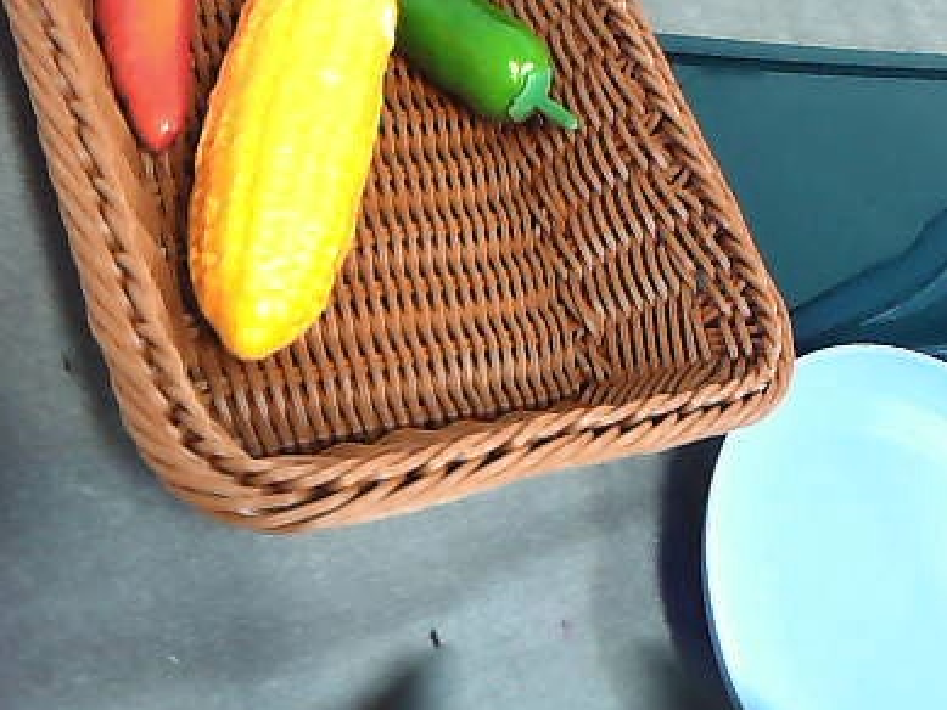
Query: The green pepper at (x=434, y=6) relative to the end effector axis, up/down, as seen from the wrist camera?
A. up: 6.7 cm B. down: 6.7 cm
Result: A.
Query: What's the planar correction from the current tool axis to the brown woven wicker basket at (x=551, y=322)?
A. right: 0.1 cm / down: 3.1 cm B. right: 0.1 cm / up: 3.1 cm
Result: A.
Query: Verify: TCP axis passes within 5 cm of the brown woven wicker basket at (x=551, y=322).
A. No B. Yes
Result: B.
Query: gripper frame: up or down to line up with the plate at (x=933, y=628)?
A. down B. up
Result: A.
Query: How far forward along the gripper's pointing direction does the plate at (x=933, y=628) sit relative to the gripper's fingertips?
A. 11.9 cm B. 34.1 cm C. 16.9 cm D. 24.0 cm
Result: D.
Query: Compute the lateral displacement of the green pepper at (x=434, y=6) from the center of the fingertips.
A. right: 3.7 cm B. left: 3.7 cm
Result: B.
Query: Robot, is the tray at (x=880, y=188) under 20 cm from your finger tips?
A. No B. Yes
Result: A.
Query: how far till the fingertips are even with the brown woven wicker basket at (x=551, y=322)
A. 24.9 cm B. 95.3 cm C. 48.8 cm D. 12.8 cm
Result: A.
